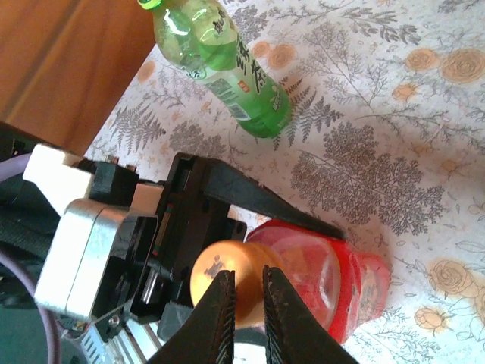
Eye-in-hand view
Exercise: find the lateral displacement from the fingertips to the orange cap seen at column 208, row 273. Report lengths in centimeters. Left: 1.4 cm.
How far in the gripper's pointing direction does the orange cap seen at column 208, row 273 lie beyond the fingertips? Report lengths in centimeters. Approx. 0.5 cm.
